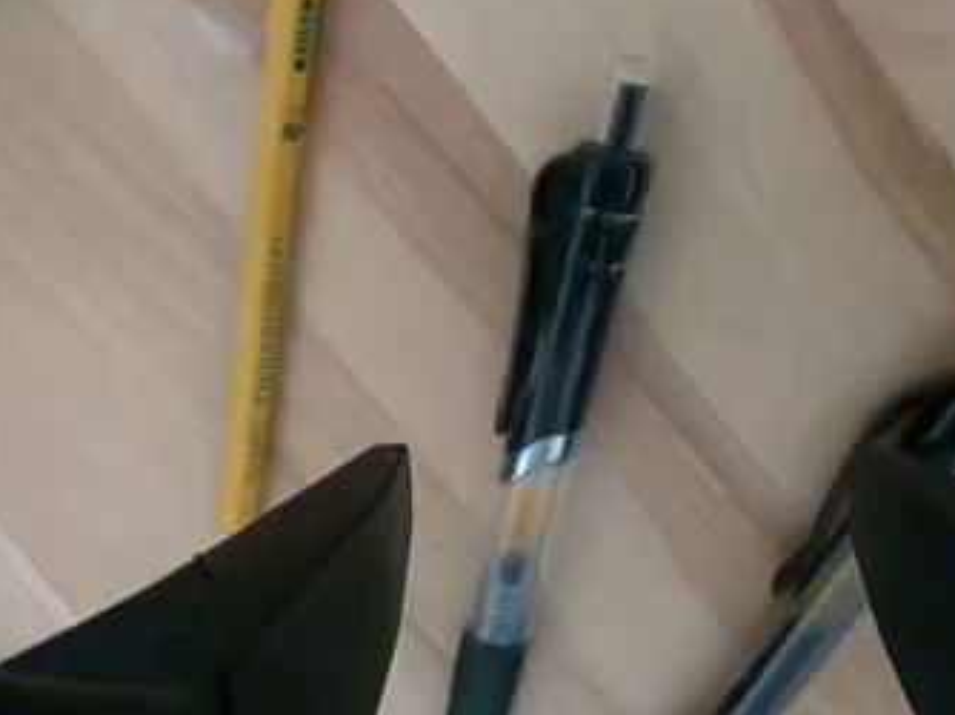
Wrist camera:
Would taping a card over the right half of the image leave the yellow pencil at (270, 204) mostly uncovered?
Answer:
yes
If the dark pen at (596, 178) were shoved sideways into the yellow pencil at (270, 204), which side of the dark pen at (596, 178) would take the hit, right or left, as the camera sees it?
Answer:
left
